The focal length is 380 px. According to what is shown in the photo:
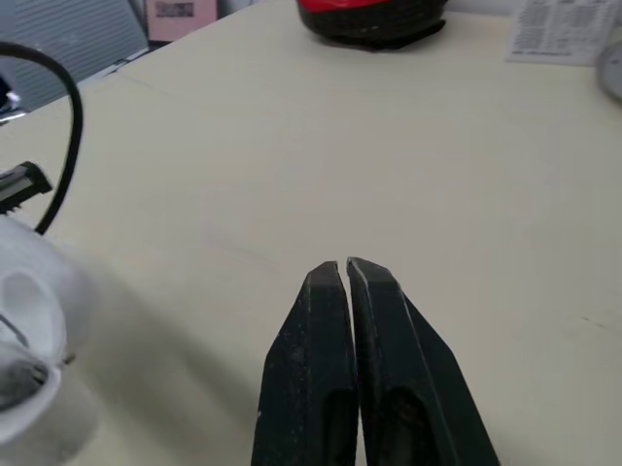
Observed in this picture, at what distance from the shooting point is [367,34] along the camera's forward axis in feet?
1.623

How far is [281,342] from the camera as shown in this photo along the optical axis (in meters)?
0.070

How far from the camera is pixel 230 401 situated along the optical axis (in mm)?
212

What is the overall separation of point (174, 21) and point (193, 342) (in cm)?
109.8

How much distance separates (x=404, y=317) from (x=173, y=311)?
227mm

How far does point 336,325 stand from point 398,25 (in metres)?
0.510

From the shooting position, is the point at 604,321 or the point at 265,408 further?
the point at 604,321

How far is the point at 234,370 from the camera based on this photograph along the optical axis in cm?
22.4

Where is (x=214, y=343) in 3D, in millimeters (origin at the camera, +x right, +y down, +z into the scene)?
(-62, 69, 240)

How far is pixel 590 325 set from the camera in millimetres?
211

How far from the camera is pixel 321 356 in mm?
62

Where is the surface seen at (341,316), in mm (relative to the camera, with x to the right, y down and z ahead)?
(6, 15, 70)

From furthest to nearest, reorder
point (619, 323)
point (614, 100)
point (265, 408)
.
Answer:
point (614, 100) → point (619, 323) → point (265, 408)

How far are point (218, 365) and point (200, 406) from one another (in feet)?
0.081

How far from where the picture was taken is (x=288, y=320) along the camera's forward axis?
0.246 feet

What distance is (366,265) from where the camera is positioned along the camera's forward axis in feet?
0.303

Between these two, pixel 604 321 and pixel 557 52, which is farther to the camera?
pixel 557 52
